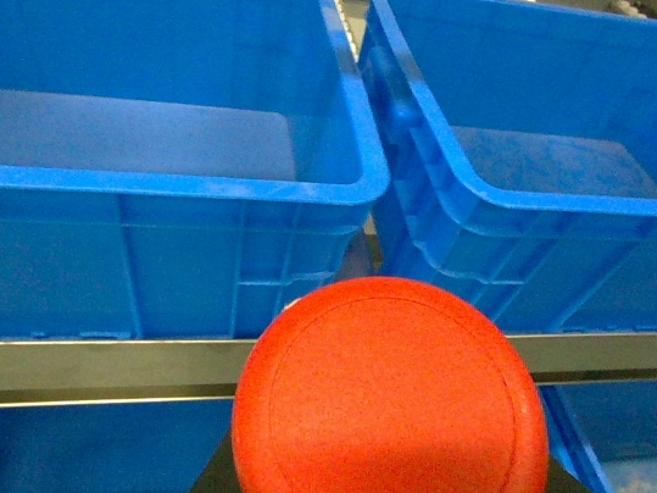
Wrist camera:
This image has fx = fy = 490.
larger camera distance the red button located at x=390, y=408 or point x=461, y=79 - Point x=461, y=79
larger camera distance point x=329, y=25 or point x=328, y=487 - Point x=329, y=25
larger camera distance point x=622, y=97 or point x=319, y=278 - Point x=622, y=97
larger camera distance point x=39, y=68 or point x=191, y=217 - Point x=39, y=68
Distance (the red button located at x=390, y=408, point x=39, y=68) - 557 mm
